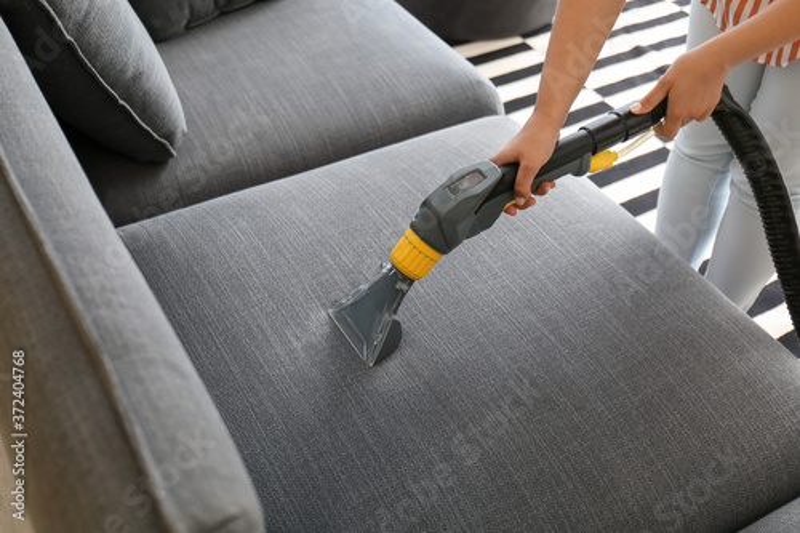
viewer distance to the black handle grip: 1.41 meters
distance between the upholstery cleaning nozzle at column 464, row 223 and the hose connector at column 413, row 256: 0.07 meters
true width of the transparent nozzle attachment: 0.08 meters
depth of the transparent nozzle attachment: 1.41 meters
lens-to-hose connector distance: 1.35 meters
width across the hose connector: 0.05 meters
